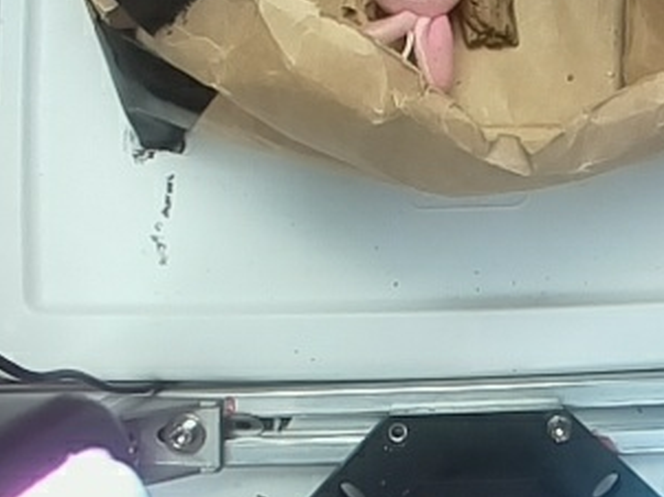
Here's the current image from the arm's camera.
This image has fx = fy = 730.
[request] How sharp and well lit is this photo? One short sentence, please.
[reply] It's brightly lit but rather soft and low in detail, with a glaring purplish-white patch at the lower left.
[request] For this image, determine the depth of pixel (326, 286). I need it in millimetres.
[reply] About 292 millimeters.
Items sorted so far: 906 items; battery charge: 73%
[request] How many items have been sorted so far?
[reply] 906 items
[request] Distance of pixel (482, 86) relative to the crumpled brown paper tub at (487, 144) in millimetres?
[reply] About 126 millimeters.
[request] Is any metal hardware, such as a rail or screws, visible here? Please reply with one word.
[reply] Yes
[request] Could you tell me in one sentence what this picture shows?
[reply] A crumpled brown paper container with a pink object inside sits on a pale, marked surface, with a metal rail and a black bracket along the bottom.
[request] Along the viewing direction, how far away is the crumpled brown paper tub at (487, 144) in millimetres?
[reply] About 168 millimeters.
